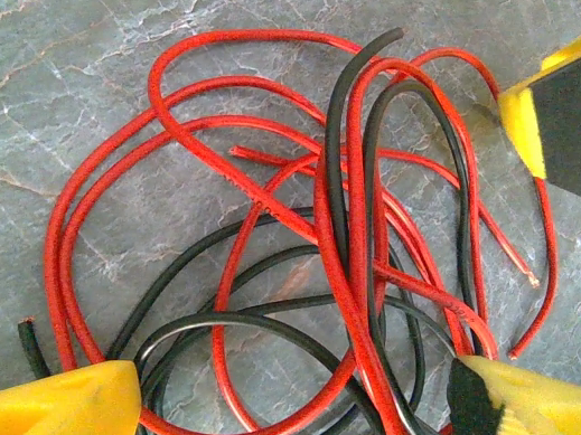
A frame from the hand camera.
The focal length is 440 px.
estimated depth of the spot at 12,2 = 11.5 cm.
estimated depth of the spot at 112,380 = 8.3 cm.
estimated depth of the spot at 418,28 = 17.8 cm.
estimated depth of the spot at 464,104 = 18.6 cm.
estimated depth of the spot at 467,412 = 8.4 cm.
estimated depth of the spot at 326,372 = 14.6 cm.
